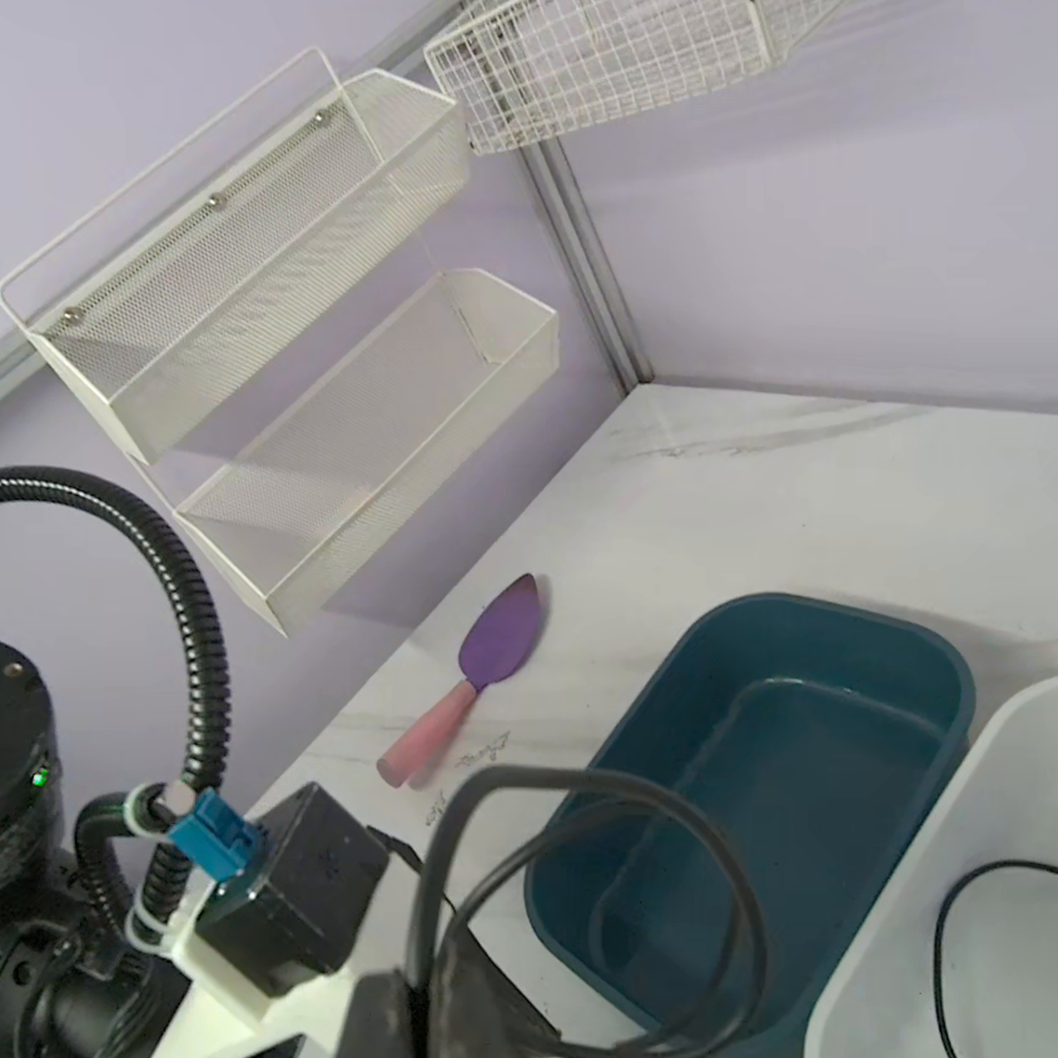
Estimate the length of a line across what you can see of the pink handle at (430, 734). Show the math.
Physical span ≈ 10.3 cm
Edge pixels: (385, 780), (476, 689)
Apparent span = sqrt((476 - 385)^2 + (780 - 689)^2) = 129 px
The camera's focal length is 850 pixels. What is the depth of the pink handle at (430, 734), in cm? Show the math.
Depth = focal length * physical span / apparent span = 850 * 10.3 / 129 = 67.9 cm
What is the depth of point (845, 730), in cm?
49.8
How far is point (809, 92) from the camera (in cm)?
60.5
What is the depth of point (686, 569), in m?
0.671
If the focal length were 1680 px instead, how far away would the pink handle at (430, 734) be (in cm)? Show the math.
Depth = focal length * physical span / apparent span = 1680 * 10.3 / 129 = 134.1 cm
